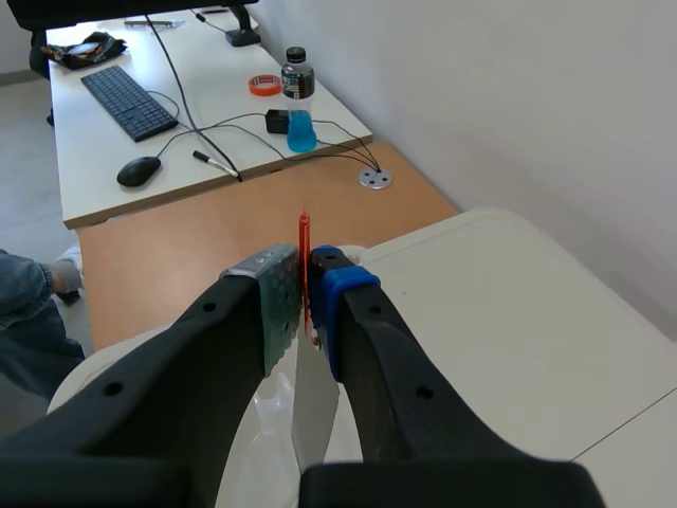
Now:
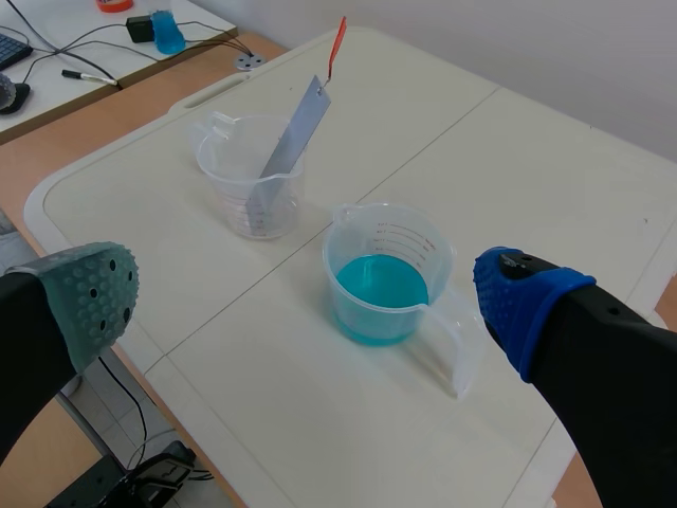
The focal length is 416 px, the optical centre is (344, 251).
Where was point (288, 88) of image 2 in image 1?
[403, 287]
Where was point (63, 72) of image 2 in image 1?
[195, 153]
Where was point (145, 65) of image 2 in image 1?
[271, 160]
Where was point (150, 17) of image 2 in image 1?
[289, 114]
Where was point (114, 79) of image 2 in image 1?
[236, 171]
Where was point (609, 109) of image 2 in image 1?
out of view
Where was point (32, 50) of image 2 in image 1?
[177, 124]
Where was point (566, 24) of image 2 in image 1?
out of view
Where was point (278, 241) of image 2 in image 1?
out of view
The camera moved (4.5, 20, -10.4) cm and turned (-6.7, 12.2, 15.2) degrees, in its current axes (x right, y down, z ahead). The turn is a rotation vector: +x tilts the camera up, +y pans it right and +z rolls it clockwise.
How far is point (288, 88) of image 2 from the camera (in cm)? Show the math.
Match in image 1: (403, 287)
Lens distortion: small
Corrected for the turn = (403, 287) rotated by (6.7, -12.2, -15.2) degrees = (316, 234)
Disparity in y = 234 - 88 = 146 px
Pixels from centre = 234 - 251 = -17 px
Depth = (focal length * move down - pixels from centre * move ahead) / disparity = (416 * 20 - (-17) * (-10.4)) / 146 = (8320 - 176.8) / 146 = 8143.2 / 146 = 55.8 cm
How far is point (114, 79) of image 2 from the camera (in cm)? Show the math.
Match in image 1: (236, 171)
Lens distortion: small
Corrected for the turn = (236, 171) rotated by (6.7, -12.2, -15.2) degrees = (104, 158)
Disparity in y = 158 - 79 = 79 px
Pixels from centre = 158 - 251 = -93 px
Depth = (focal length * move down - pixels from centre * move ahead) / disparity = (416 * 20 - (-93) * (-10.4)) / 79 = (8320 - 967.2) / 79 = 7352.8 / 79 = 93.1 cm
